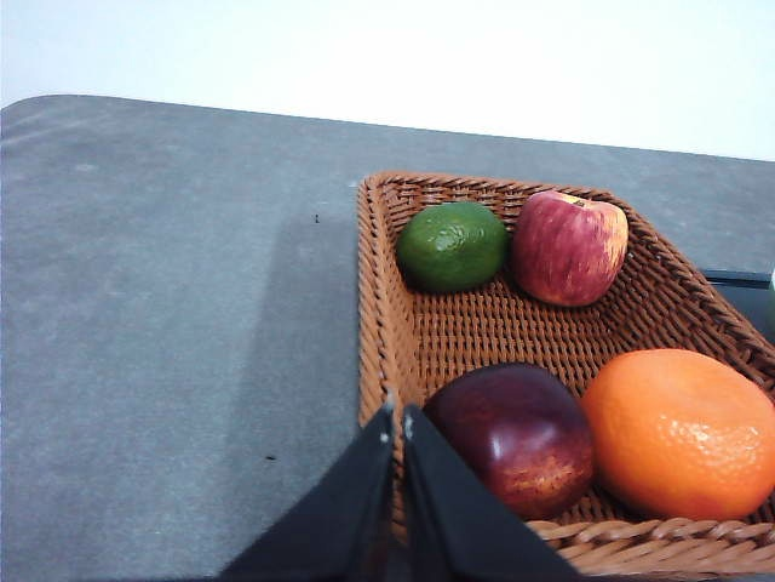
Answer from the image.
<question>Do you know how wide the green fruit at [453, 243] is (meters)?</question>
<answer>0.071 meters</answer>
